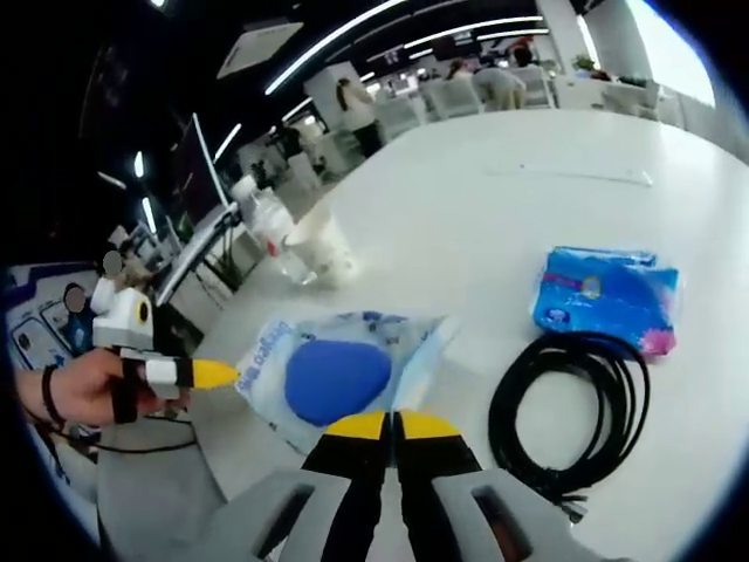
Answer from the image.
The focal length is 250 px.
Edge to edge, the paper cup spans 56 mm.
